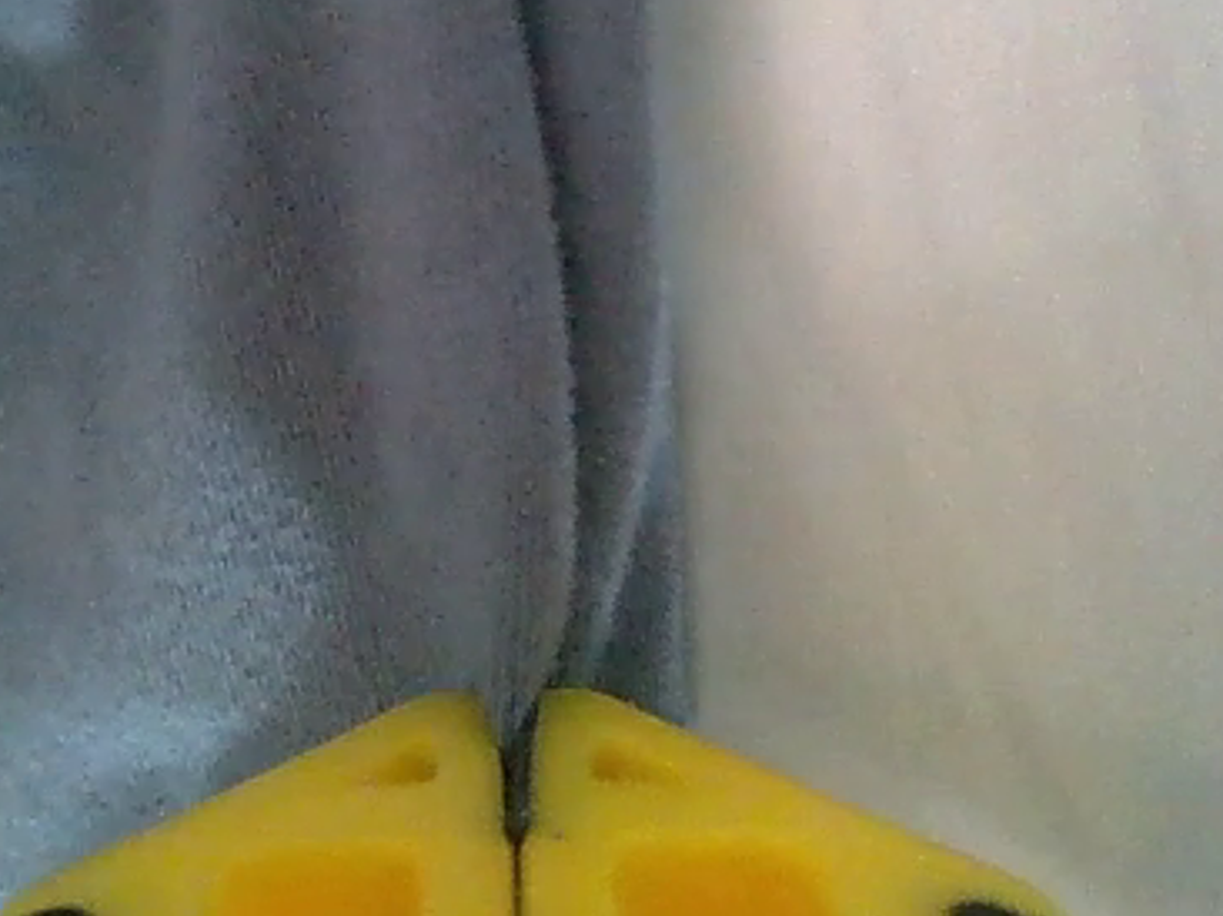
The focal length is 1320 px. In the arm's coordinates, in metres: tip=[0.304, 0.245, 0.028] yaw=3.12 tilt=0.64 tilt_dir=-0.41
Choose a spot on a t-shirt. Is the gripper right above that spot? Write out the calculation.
T-shirt: at (115, 305)
Going straight down, the gripper lands at: (616, 678)
Offset right in the image ≈ -0.055 m
Offset up in the image ≈ 0.024 m
Image right, in the arm's axes = (cos(yaw), sin(yaw)) = (cos(3.12), sin(3.12)) = (-1.000, 0.022)
Image up, in the arm's axes = (-sin(yaw), cos(yaw)) = (-0.022, -1.000)
Move = offset right × image right + offset up × image up = -0.055 × (-1.000, 0.022) + 0.024 × (-0.022, -1.000) = (0.054, -0.025) m
Target = tip + move = (0.304, 0.245) + (0.054, -0.025) = (0.358, 0.220) m
Length of the move = √(0.054² + (-0.025)²) = 0.060 m
Lined up (within 0.02 m)? 0.060 ≥ 0.02, so no
